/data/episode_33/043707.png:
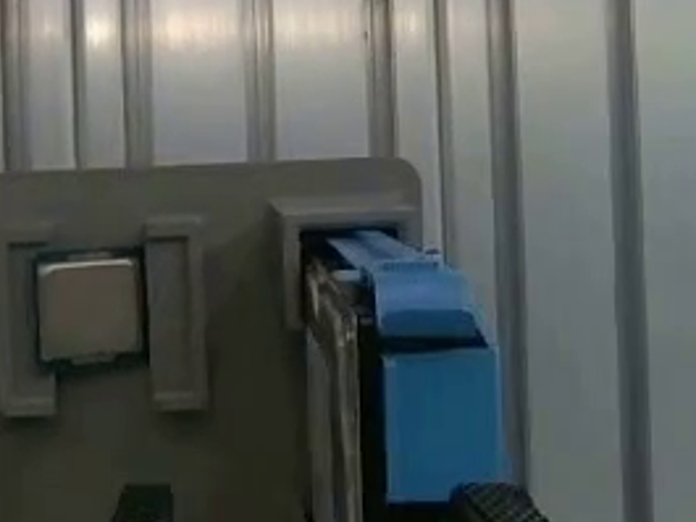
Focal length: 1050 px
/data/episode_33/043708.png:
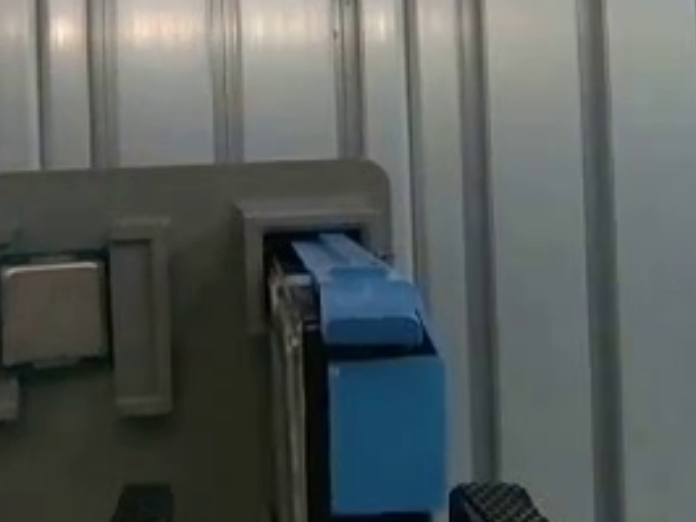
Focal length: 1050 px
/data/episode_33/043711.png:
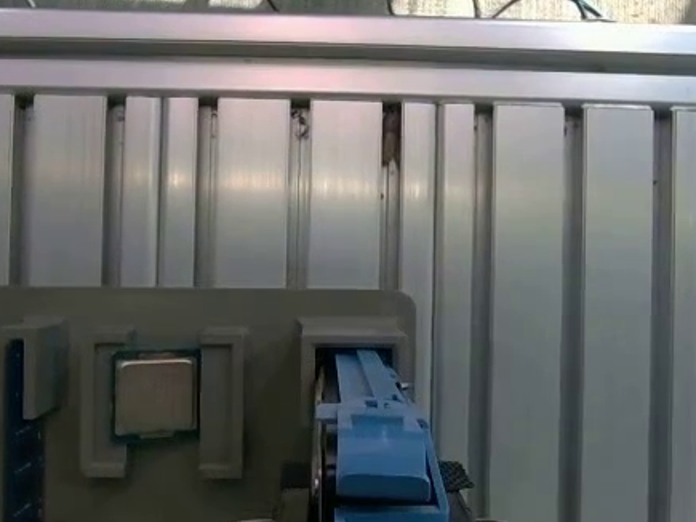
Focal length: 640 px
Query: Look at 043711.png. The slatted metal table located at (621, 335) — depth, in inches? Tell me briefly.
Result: Estimated at 10.9 in.
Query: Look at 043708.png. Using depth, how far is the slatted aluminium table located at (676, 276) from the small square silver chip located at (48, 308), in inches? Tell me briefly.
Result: About 8.0 in, straight-line.
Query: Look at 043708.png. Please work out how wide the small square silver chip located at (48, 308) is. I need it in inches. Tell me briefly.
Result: roughly 1.2 in
